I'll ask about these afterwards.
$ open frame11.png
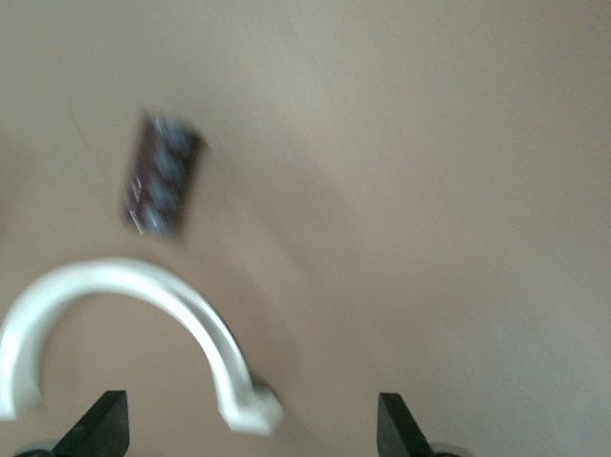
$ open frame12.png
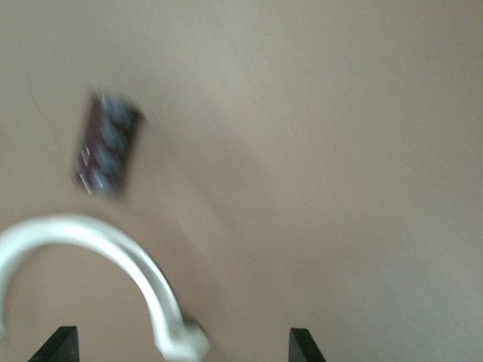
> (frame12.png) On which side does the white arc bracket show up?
left
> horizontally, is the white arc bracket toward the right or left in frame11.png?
left
